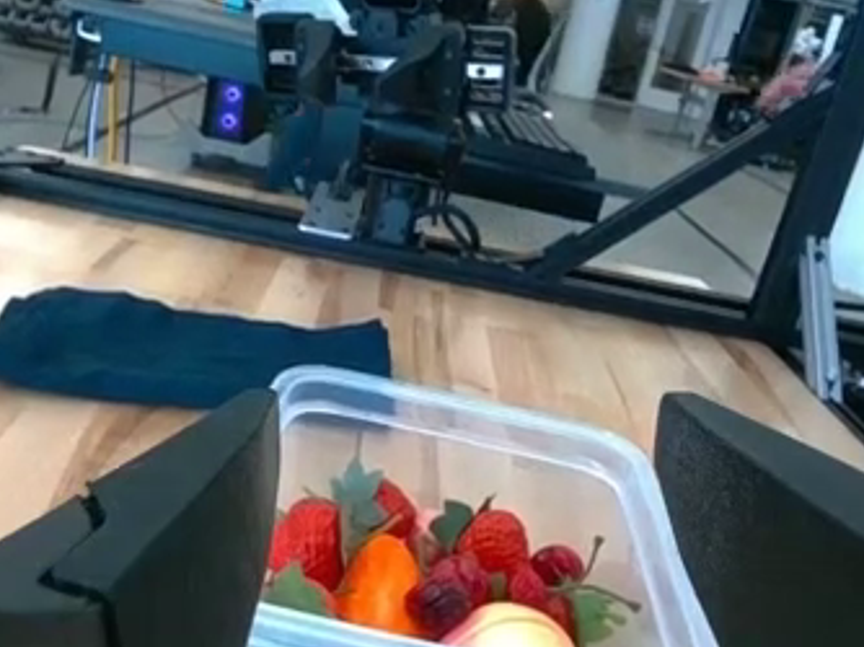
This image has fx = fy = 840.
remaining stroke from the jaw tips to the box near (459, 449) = 9.8 inches.
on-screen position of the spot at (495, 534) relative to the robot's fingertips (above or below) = Below.
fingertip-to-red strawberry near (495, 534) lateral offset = Right: 1.2 inches.
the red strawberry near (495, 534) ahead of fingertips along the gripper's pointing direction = 7.3 inches.
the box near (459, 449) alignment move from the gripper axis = Right: 0.8 inches, down: 6.1 inches.
